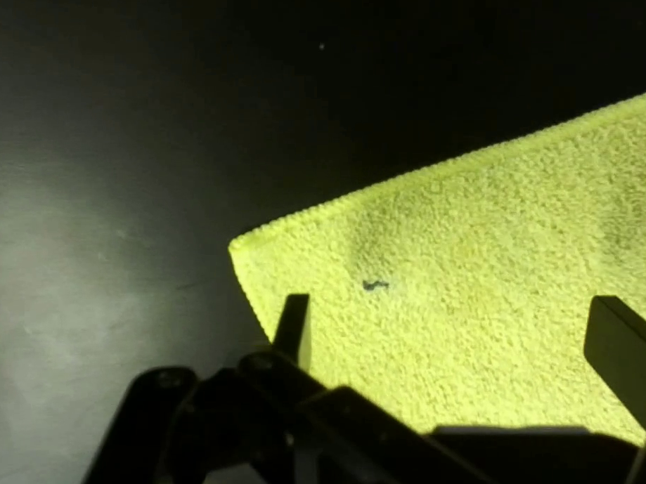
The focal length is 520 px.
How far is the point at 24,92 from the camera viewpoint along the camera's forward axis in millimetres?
178

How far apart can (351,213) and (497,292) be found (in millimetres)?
62

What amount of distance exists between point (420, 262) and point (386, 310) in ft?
0.075

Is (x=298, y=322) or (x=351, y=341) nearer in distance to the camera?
(x=298, y=322)

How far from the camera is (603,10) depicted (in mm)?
164

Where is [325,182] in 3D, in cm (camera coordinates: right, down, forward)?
(0.1, -2.1, 18.3)

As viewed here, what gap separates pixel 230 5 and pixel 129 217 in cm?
8.1

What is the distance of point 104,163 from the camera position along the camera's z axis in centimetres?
18.3

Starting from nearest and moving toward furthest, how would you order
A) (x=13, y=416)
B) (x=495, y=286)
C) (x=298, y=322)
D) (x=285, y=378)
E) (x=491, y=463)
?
(x=491, y=463) → (x=285, y=378) → (x=298, y=322) → (x=495, y=286) → (x=13, y=416)

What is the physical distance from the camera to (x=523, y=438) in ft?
0.303

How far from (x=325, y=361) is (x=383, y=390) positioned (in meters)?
0.026

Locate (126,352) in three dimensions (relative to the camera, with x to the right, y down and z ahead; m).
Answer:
(-0.076, 0.043, 0.204)

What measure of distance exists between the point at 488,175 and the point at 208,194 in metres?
0.099

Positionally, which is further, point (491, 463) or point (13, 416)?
point (13, 416)

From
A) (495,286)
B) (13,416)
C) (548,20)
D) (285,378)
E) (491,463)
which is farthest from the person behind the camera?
(13,416)

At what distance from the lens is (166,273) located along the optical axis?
0.638 feet

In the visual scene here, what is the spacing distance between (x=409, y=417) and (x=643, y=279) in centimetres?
10.4

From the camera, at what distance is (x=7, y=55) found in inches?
6.88

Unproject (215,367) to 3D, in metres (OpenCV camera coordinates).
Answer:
(-0.042, 0.049, 0.206)

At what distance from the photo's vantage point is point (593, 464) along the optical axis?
3.35 inches

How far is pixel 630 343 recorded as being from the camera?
131mm

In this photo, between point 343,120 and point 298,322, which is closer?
point 298,322

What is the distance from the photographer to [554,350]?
195mm
